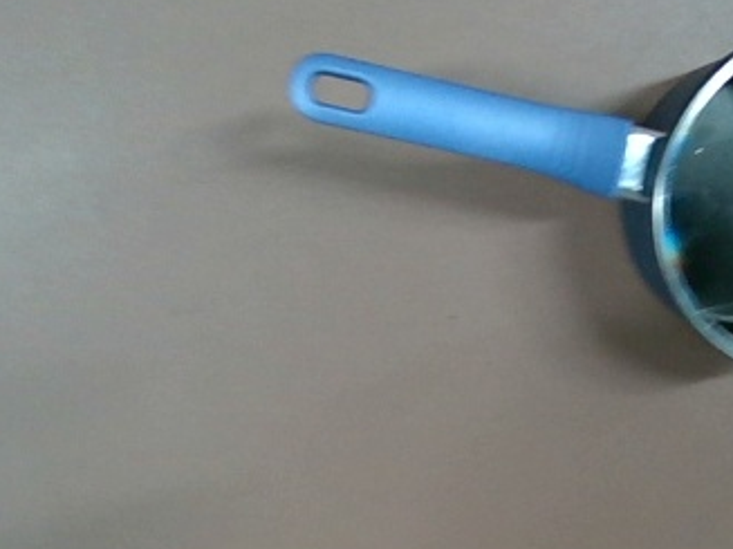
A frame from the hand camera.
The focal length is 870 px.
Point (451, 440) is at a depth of 51 cm.
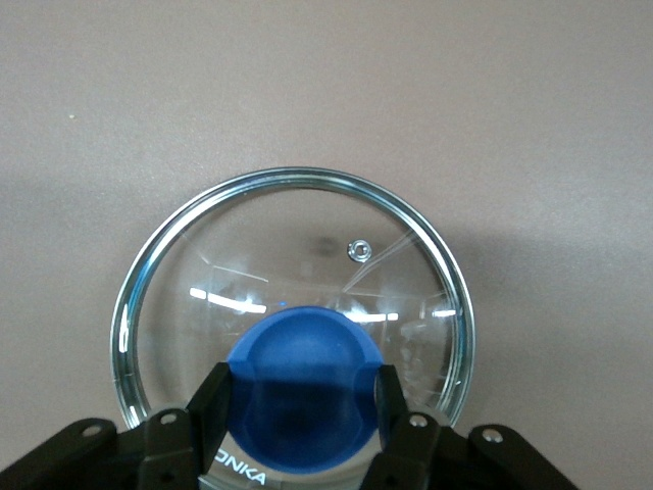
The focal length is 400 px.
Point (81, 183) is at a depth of 20 cm.
